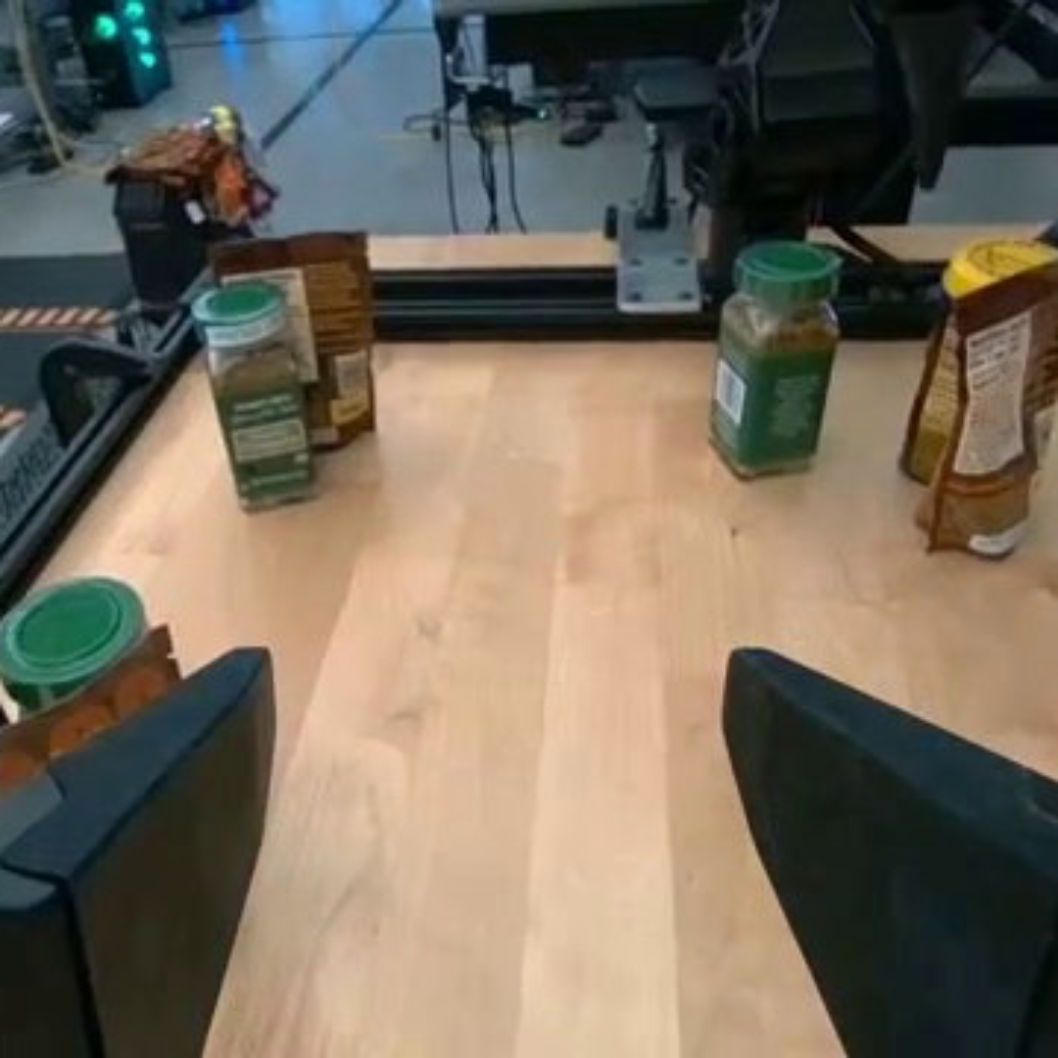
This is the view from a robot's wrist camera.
Nudge the green-lidded jar near [777, 342] a little leftward in the picture: are the packet near [315, 265] and the green-lidded jar near [777, 342] then closer together or further apart?
Answer:
closer together
Wiping the photo from its right edge toward its left edge, which gets reached sooner, the packet near [315, 265] or the green-lidded jar near [777, 342]?
Answer:
the green-lidded jar
